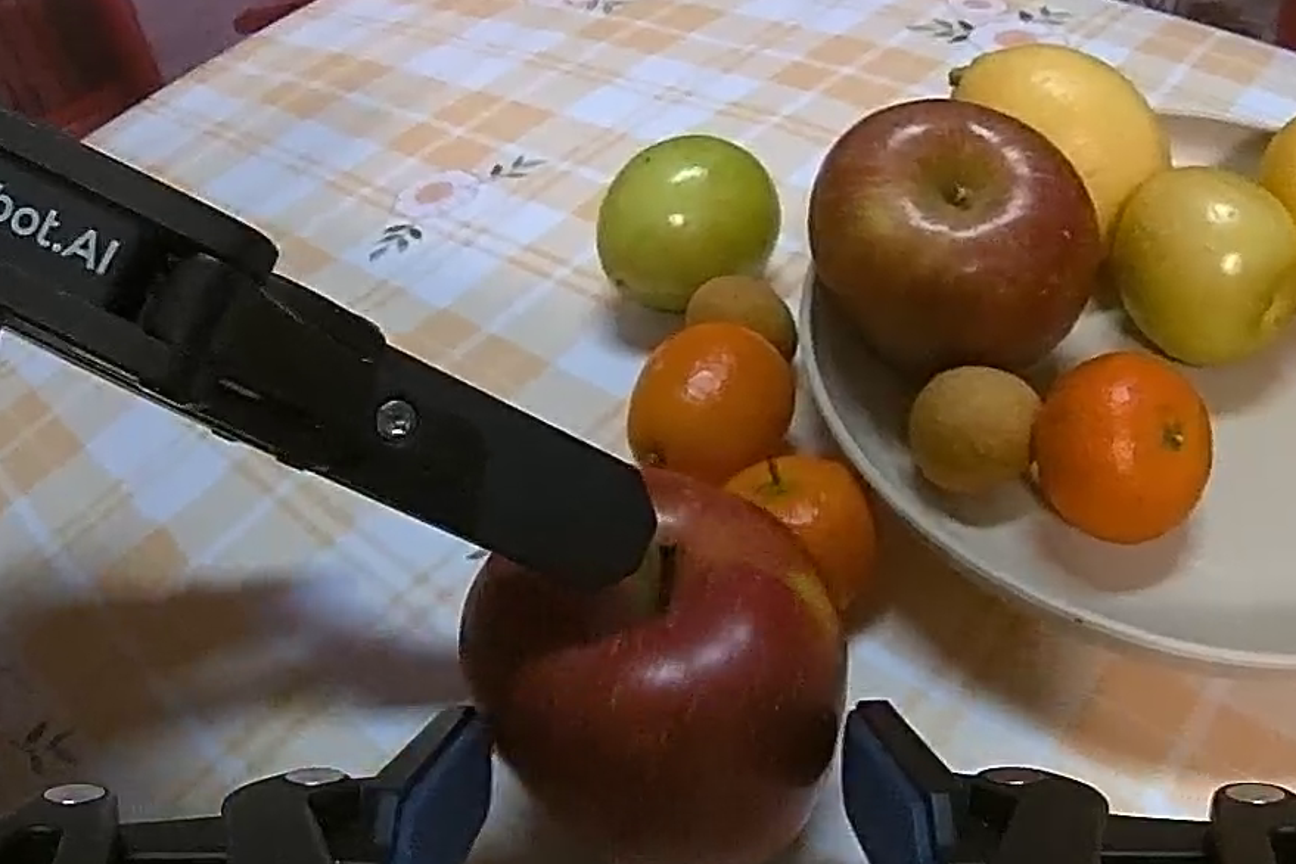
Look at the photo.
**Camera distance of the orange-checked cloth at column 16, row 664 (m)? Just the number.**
0.242

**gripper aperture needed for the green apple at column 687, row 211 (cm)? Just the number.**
4.8

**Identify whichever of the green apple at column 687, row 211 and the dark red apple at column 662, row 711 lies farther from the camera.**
green apple

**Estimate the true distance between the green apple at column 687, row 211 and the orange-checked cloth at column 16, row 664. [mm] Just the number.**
206

